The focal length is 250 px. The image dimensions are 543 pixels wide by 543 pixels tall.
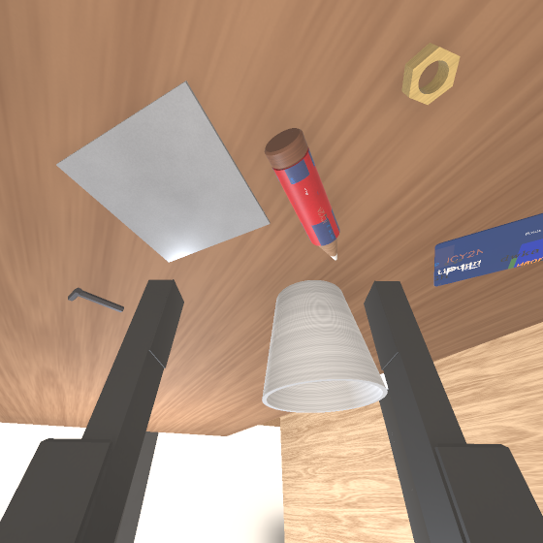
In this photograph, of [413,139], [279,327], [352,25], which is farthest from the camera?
[279,327]

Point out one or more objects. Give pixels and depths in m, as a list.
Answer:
- card (490,250): 0.181 m
- hex key (94,299): 0.211 m
- tile (169,177): 0.133 m
- cup (318,353): 0.155 m
- nut (439,79): 0.101 m
- marker (303,187): 0.120 m

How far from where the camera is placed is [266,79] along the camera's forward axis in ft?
0.338

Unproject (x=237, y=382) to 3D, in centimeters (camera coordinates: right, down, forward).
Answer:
(-5.3, 17.2, 39.6)

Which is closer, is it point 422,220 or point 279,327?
point 422,220

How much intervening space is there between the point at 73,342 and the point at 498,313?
1.457 feet

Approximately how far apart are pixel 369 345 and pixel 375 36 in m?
0.283

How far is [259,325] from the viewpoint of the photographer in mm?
259

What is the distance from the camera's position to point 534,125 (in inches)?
4.68

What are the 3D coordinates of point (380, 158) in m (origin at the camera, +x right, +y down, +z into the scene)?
(0.055, -0.057, 0.129)

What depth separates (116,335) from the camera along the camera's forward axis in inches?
10.54

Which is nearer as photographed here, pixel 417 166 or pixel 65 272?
pixel 417 166

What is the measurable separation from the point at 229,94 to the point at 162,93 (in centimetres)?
2.8

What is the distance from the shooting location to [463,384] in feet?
1.587

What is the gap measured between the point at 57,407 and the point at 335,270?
0.603 meters

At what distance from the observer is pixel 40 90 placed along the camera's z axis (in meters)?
0.104

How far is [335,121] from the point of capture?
116 millimetres

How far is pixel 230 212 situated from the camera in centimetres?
15.0
